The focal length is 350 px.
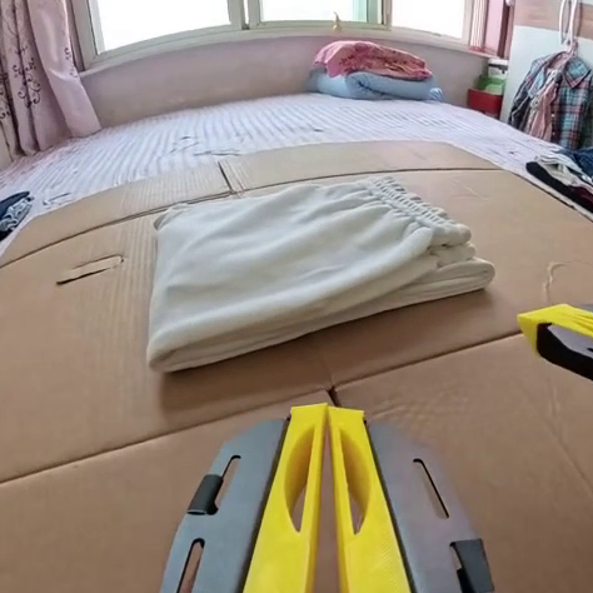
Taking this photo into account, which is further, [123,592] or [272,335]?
[272,335]

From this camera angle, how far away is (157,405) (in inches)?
13.18

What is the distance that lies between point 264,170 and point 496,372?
28.34 inches

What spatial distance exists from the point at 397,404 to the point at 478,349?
13.5 cm

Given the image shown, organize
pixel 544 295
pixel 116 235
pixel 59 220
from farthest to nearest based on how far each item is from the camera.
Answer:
pixel 59 220 → pixel 116 235 → pixel 544 295

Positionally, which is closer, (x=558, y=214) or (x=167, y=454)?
(x=167, y=454)

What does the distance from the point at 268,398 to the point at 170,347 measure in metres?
0.114

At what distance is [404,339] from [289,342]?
0.431 ft

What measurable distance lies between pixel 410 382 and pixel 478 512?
148 millimetres

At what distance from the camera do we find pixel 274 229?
49.5cm

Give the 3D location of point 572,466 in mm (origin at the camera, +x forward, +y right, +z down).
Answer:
(251, 274, 145)

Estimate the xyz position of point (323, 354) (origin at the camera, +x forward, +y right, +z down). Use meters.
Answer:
(0.378, 0.029, 0.062)

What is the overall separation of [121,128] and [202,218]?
2.133 m

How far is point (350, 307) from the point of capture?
39.6cm

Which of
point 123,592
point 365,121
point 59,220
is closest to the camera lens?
point 123,592

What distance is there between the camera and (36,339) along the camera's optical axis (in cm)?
44.2

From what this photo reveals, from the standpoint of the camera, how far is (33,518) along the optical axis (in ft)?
0.773

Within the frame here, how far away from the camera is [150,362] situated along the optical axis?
1.144 ft

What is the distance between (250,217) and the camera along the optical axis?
1.705ft

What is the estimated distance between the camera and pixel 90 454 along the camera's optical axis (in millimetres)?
292

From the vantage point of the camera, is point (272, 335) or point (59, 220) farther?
point (59, 220)

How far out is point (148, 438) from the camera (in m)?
0.306

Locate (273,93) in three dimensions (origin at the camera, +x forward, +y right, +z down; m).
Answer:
(2.523, -0.181, -1.540)
